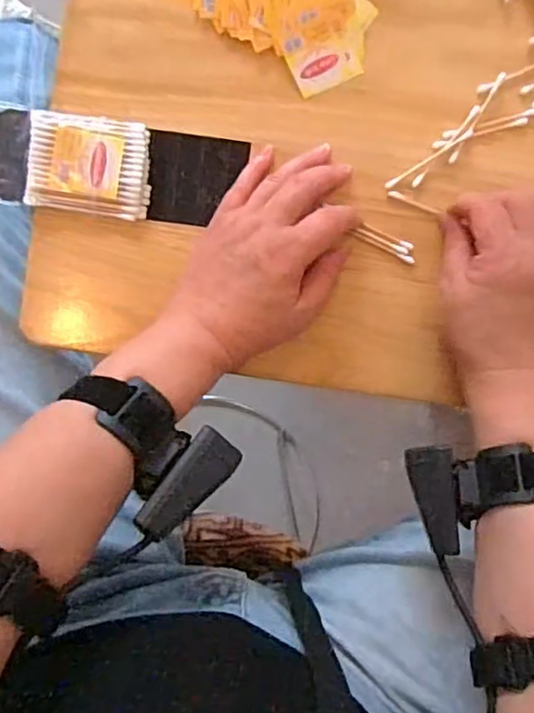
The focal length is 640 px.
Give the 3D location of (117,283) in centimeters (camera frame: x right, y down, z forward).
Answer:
(-10.0, -5.1, 44.9)

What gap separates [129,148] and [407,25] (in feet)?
0.699

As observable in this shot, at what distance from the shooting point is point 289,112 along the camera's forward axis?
0.448 m

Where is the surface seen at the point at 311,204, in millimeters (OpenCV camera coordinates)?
(30, -100, 418)

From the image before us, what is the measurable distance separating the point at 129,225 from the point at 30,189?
6.6cm

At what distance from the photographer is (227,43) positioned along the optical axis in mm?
438

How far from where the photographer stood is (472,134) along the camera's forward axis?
44.2 centimetres

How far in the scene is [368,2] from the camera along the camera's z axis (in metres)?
0.433

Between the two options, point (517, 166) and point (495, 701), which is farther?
point (517, 166)

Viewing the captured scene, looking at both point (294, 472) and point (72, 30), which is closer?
point (72, 30)

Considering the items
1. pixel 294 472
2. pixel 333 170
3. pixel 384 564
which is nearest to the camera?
pixel 333 170

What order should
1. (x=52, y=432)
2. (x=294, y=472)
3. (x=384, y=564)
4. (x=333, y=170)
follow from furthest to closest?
(x=294, y=472) → (x=384, y=564) → (x=333, y=170) → (x=52, y=432)

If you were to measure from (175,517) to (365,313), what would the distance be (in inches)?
7.54

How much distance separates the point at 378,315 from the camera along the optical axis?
460 millimetres

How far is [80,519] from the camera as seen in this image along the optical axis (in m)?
0.351

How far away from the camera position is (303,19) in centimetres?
43.0

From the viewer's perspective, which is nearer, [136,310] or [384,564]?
[136,310]

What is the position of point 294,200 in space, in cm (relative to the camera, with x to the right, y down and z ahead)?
(1.9, -10.1, 41.4)

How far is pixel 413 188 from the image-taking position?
45.0 cm

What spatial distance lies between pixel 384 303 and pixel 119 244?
19.0cm

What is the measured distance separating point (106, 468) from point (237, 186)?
0.201 metres

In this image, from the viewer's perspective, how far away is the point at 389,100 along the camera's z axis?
45.1 centimetres
